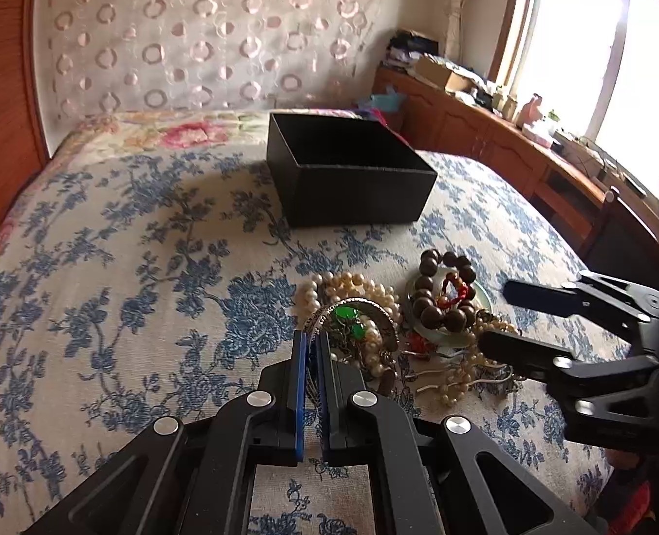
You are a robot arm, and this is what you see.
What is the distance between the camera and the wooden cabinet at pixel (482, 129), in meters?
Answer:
1.305 meters from the camera.
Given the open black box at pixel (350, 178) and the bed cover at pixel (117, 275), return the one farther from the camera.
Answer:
The open black box is the farther one.
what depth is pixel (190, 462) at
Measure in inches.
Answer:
It's about 2.4 inches away.
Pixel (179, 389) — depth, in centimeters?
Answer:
Depth: 13.4 centimeters.
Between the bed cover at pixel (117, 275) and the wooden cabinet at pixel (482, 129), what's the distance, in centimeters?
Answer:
I'd say 165.1 centimeters.
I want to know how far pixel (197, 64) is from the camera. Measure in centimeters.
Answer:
Close to 147.2 centimeters.
